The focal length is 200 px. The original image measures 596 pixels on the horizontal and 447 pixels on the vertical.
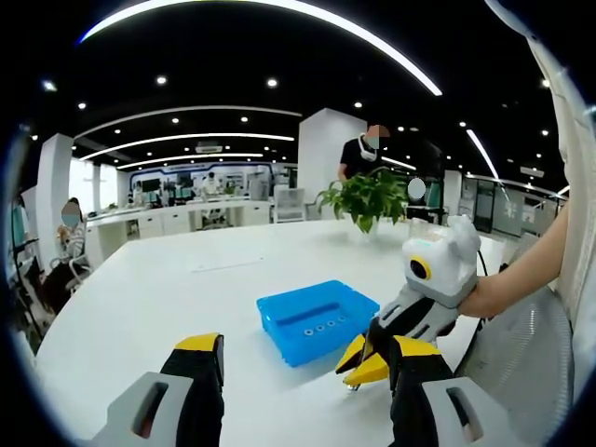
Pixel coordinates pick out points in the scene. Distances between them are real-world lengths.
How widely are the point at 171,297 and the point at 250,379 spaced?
292 mm

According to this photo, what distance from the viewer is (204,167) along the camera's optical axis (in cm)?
474.4

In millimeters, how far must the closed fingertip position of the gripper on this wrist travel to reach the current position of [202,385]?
76

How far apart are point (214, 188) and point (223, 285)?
522.3 centimetres

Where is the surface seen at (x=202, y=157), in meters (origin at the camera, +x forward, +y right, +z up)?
(4.669, -3.063, 2.452)

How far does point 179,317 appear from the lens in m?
0.303

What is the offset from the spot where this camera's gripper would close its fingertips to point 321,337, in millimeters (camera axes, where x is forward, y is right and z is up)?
(122, 13, -66)

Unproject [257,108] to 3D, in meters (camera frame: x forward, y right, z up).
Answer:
(3.174, -1.036, 2.702)

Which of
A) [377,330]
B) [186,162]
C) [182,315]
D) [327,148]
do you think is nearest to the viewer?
[377,330]

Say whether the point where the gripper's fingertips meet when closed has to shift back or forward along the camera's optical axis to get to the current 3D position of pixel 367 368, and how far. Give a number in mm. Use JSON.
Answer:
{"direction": "forward", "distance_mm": 39}

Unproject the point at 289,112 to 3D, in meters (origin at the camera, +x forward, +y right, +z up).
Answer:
(3.429, -0.416, 2.729)

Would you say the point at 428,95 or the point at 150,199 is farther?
the point at 150,199

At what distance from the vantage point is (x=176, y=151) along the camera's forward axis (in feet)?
14.264

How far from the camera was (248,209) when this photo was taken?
9.201 feet

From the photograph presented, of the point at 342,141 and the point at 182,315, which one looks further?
the point at 342,141

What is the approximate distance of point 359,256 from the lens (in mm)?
686

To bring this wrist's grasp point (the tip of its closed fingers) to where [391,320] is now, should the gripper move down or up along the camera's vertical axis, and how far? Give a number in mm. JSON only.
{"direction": "down", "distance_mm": 26}

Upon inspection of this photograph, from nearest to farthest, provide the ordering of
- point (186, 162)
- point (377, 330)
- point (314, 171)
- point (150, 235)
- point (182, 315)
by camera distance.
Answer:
point (377, 330)
point (182, 315)
point (150, 235)
point (314, 171)
point (186, 162)

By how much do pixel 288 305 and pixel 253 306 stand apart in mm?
87

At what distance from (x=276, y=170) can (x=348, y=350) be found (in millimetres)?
5699

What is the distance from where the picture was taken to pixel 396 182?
75.5 cm

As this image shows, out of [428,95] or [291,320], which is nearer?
[291,320]

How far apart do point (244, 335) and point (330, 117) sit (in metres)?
3.744

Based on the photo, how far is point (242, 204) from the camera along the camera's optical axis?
2778mm

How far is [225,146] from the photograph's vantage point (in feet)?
15.629

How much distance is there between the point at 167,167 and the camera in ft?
14.338

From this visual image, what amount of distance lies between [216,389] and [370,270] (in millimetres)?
550
